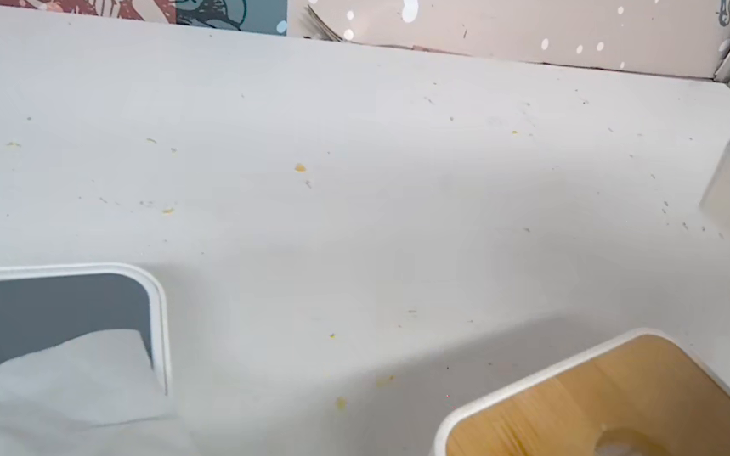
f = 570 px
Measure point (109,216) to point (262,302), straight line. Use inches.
approx 3.6 in
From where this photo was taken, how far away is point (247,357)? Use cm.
Maybe 27.7 cm.
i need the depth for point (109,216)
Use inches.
It's roughly 12.6 in from the lens.
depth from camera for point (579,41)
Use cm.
It's roughly 63.3 cm from the lens.
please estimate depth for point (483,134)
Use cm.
45.6 cm, roughly.
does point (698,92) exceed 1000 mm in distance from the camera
No.
